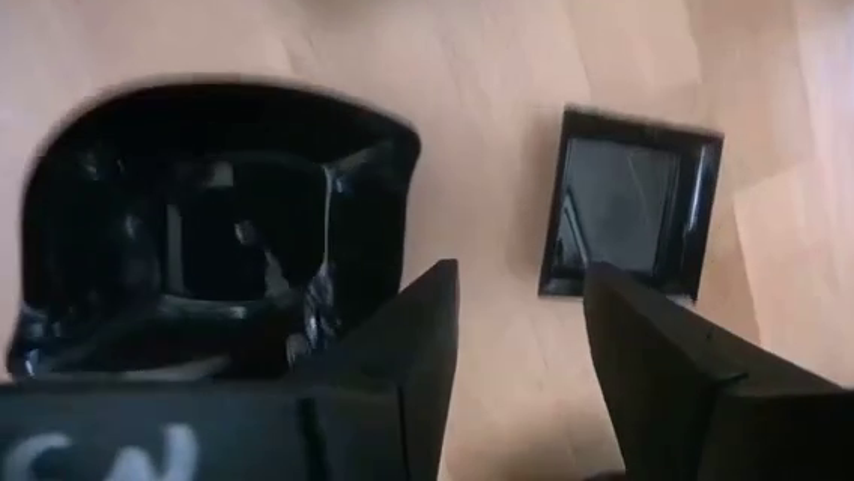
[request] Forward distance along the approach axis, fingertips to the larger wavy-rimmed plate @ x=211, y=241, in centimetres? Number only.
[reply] 3.5
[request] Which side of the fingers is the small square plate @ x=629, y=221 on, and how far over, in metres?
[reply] right 0.045
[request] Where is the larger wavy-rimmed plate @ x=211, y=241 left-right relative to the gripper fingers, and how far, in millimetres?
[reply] left 89
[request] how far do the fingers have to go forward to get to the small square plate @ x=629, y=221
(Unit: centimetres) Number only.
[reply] 7.2
